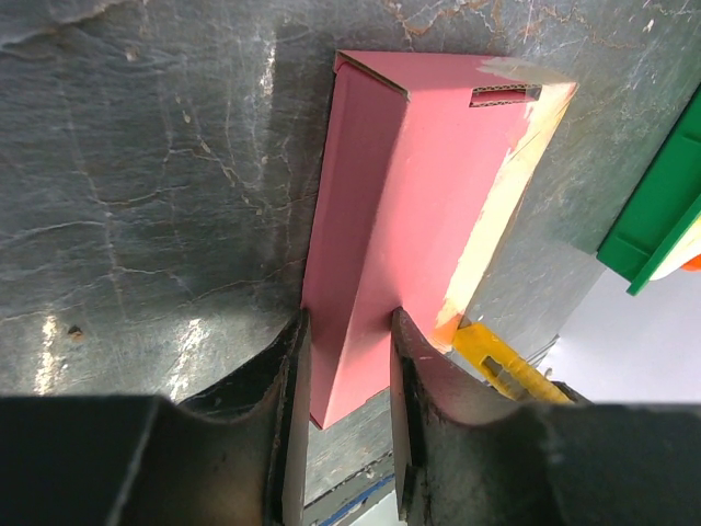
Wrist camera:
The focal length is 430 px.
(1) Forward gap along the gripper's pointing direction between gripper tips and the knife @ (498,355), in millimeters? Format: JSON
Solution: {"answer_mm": 8}
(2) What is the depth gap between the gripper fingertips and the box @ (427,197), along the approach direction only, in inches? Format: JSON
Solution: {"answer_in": 0.2}
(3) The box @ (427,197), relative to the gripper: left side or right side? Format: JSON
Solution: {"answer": "right"}
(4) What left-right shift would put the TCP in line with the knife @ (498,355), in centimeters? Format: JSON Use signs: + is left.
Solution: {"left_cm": -6.4}
